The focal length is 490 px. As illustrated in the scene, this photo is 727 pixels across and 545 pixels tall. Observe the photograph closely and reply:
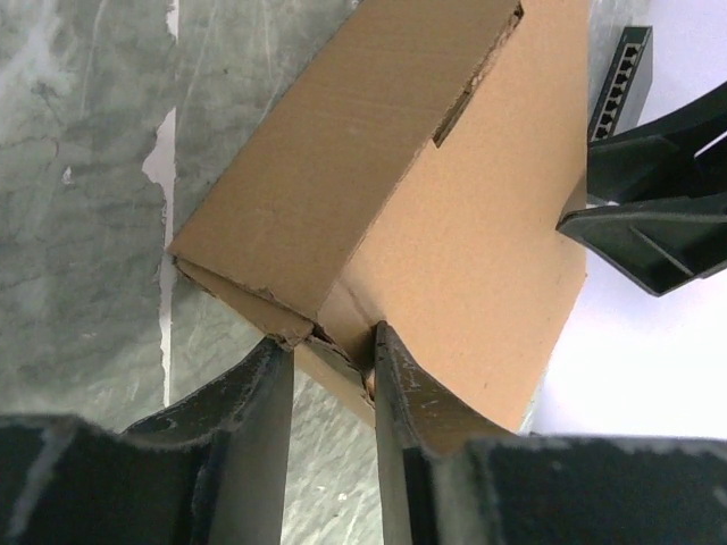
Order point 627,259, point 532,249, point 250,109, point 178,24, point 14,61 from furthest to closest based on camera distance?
point 627,259 → point 532,249 → point 250,109 → point 178,24 → point 14,61

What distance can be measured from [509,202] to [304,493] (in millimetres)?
179

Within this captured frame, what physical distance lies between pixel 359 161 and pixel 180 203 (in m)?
0.06

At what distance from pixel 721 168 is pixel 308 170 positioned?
0.849 feet

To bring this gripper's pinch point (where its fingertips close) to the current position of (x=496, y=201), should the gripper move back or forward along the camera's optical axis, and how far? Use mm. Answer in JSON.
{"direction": "forward", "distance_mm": 39}

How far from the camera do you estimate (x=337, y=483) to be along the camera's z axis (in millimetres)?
282

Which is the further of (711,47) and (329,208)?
(711,47)

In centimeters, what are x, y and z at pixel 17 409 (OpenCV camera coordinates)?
(-9.1, 3.6, 12.6)

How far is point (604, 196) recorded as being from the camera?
12.49 inches

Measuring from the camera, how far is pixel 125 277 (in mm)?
140

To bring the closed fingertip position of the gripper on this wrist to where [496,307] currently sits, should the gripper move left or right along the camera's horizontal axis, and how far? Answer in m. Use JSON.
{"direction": "right", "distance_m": 0.069}

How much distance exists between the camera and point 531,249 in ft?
0.79

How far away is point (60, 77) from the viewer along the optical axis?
113 millimetres

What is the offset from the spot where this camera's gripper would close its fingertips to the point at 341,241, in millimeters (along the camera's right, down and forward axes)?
(2, -27, -21)

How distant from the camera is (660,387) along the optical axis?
0.66m

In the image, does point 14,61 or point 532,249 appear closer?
point 14,61

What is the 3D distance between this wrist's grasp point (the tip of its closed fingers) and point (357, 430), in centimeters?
15.2

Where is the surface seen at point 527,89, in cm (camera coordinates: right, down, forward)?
(5.9, -6.6, 17.7)

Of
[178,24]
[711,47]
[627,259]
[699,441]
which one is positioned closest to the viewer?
[699,441]

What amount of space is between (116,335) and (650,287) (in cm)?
27.9

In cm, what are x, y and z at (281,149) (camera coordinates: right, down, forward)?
(-2.6, -3.8, 15.2)

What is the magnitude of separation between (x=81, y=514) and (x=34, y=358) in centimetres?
11.4

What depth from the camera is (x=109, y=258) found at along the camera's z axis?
0.13m

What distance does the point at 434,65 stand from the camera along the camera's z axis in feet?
0.49

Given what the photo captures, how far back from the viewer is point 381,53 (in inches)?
6.28

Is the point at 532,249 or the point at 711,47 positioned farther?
the point at 711,47
